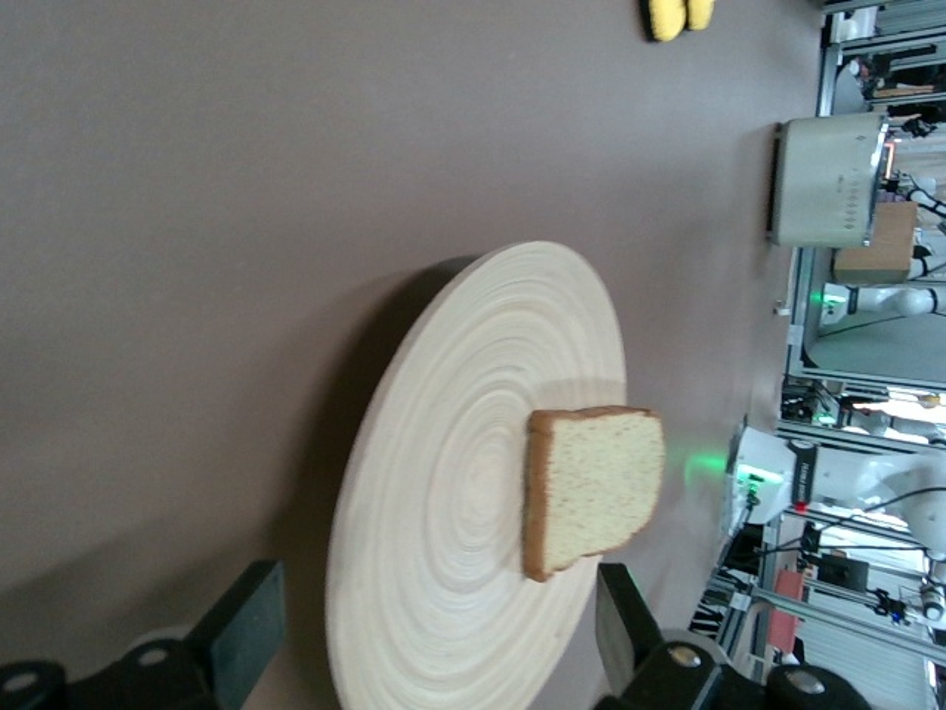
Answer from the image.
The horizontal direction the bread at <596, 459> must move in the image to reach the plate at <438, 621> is left.
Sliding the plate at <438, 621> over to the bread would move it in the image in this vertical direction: up.
